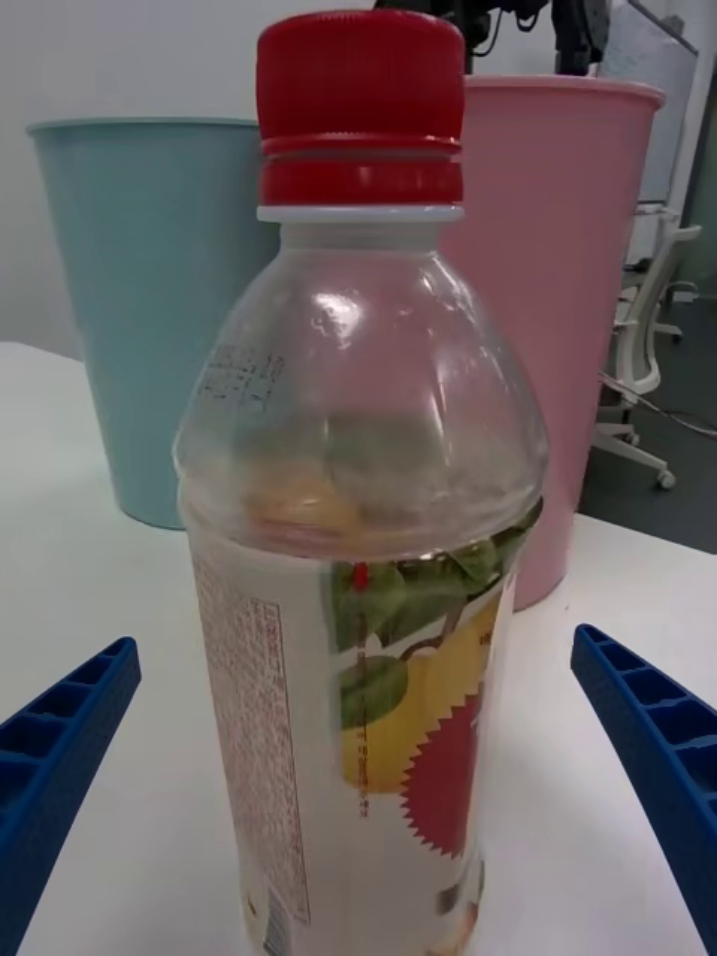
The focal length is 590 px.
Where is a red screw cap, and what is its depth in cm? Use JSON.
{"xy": [360, 111], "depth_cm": 7.5}
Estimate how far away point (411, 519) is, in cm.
8.4
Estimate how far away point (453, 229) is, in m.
0.200
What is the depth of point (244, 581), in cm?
9.2
